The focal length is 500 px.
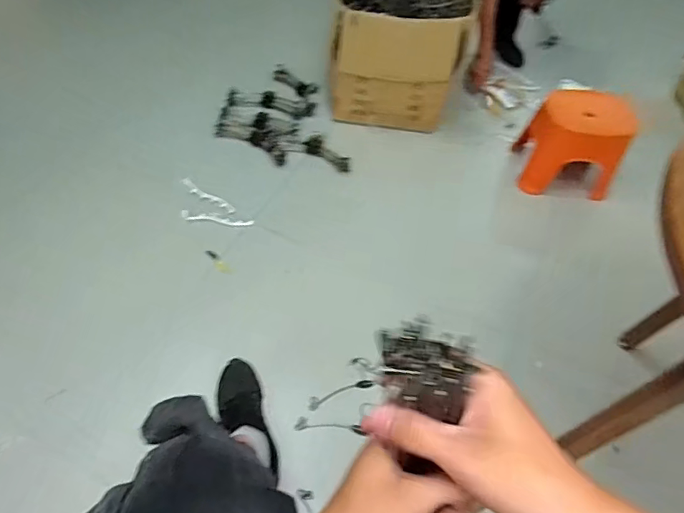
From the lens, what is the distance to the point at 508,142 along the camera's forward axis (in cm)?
177.4

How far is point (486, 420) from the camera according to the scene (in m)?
0.315

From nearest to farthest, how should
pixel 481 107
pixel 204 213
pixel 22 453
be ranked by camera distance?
pixel 22 453, pixel 204 213, pixel 481 107

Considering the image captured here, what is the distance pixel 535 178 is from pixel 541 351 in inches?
21.35

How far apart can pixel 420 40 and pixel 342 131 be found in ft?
1.122

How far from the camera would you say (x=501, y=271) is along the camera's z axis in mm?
1663

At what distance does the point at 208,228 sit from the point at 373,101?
0.685 metres

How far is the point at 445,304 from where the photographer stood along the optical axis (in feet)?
5.470

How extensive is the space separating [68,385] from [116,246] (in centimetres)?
64.5

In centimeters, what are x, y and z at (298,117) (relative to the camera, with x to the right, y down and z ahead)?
(-15.7, -47.1, 170.9)

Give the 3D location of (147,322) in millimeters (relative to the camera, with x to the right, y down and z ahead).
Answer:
(-528, 177, 1279)

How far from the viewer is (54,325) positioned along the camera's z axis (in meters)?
1.078

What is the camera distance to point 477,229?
169.8 centimetres

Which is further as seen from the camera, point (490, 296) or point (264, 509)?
point (490, 296)

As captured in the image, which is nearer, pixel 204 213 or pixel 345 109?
pixel 204 213

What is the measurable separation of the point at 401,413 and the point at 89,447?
1.122 m

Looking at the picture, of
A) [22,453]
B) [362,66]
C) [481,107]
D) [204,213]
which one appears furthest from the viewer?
[481,107]

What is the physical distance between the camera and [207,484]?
36.0 centimetres

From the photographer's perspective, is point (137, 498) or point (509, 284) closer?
point (137, 498)

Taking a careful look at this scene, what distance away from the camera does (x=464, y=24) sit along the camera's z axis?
5.015ft

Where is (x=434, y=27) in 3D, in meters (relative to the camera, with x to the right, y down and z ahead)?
(0.259, -0.665, 1.535)

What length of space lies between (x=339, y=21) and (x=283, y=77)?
1.169 feet

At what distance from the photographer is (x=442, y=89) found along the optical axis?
63.66 inches
